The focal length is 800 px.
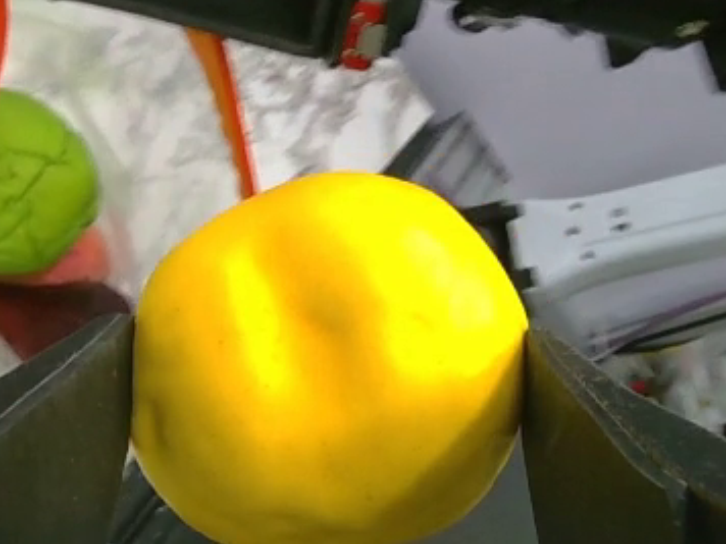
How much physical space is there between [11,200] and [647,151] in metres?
0.678

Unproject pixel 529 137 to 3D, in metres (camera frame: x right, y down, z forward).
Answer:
(0.175, -0.142, 0.840)

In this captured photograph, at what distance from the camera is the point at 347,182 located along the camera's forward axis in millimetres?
139

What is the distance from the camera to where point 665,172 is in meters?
0.809

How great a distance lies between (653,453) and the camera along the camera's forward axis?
8.8 cm

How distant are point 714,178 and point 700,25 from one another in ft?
0.847

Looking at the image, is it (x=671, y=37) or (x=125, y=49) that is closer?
(x=671, y=37)

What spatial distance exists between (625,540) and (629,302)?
776mm

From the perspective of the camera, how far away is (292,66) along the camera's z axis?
0.664 m

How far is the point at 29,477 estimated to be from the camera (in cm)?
9.9

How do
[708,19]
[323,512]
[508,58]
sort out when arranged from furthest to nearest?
[508,58], [708,19], [323,512]

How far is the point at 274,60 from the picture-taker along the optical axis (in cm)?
64.8

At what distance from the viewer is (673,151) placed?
793 mm

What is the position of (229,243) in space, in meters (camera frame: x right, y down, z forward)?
(-0.023, -0.005, 0.137)

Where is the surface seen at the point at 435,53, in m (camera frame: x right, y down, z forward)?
(0.075, -0.225, 0.817)

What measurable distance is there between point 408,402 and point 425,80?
29.49 inches

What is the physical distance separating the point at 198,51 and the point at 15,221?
0.088 metres

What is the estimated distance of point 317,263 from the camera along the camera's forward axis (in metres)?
0.130

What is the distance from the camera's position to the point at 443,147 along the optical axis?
0.792m

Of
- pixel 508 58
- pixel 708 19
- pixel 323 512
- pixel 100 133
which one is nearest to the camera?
pixel 323 512

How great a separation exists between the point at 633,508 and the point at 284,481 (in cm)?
5.6

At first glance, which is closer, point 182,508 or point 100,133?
point 182,508
